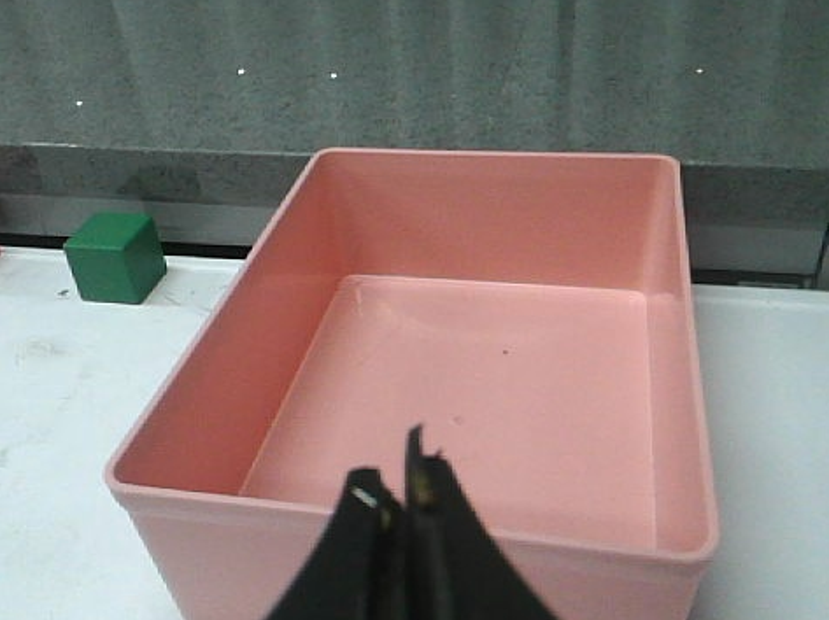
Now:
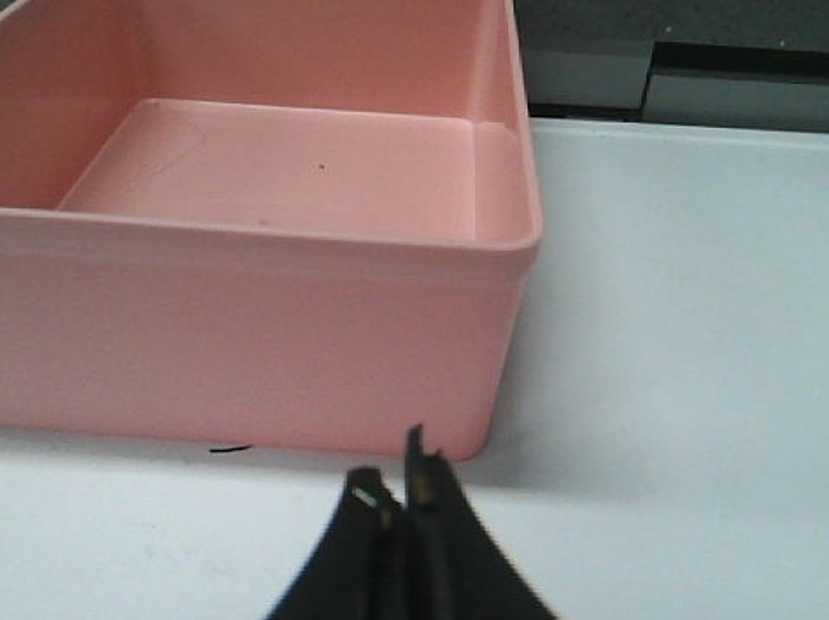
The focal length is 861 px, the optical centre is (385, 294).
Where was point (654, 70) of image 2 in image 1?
[828, 242]
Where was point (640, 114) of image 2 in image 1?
[814, 281]
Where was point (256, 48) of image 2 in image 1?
[444, 234]
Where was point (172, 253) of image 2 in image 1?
hidden
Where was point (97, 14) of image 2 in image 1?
[312, 224]
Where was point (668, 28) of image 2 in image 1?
out of view
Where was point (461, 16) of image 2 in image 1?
[634, 208]
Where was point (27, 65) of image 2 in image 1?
[264, 295]
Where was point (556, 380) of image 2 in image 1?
[732, 606]
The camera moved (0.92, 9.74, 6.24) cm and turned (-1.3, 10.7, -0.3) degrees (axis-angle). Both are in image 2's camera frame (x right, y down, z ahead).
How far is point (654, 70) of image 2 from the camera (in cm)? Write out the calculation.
Same point in image 1: (828, 242)
Lens distortion: small
Corrected for the turn = (828, 242) rotated by (1.3, -10.7, 0.3) degrees = (641, 229)
Shift in y = 229 - 70 = 159 px
Pixels from centre = 229 - 294 = -65 px
Depth = (focal length · move down - pixels from centre · move ahead) / shift = (861 · 9.74 - (-65) · 6.24) / 159 = (8386.14 - (-405.6)) / 159 = 8791.74 / 159 = 55.3 cm
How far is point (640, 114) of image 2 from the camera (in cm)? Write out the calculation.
Same point in image 1: (814, 281)
Lens distortion: small
Corrected for the turn = (814, 281) rotated by (1.3, -10.7, 0.3) degrees = (629, 265)
Shift in y = 265 - 114 = 151 px
Pixels from centre = 265 - 294 = -29 px
Depth = (focal length · move down - pixels from centre · move ahead) / shift = (861 · 9.74 - (-29) · 6.24) / 151 = (8386.14 - (-180.96)) / 151 = 8567.1 / 151 = 56.7 cm
